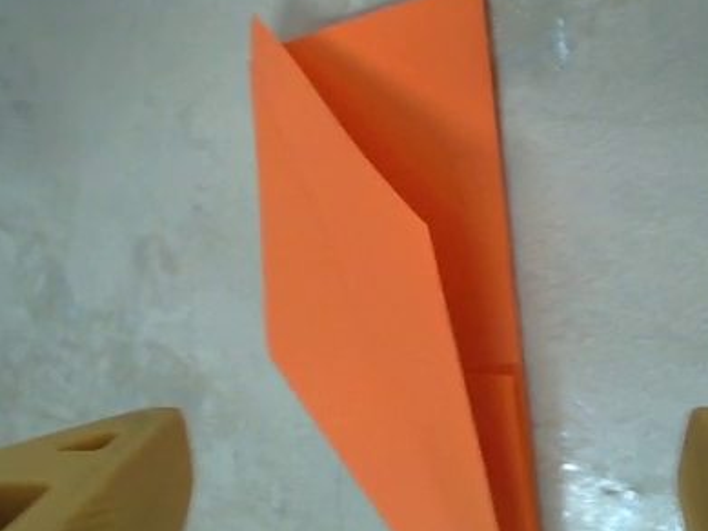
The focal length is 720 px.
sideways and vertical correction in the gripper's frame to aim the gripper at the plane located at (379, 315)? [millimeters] Left 16 mm and down 50 mm.
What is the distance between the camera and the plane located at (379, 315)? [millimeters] Roughly 199 mm.
